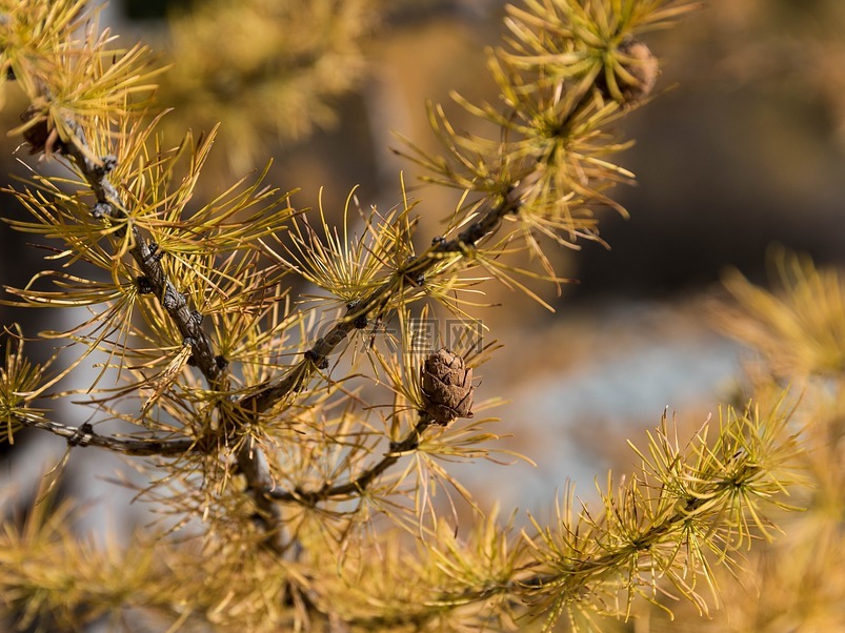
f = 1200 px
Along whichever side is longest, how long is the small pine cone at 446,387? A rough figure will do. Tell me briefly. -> Looks like 1 inch.
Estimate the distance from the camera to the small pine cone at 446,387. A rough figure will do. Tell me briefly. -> 16 inches, roughly.
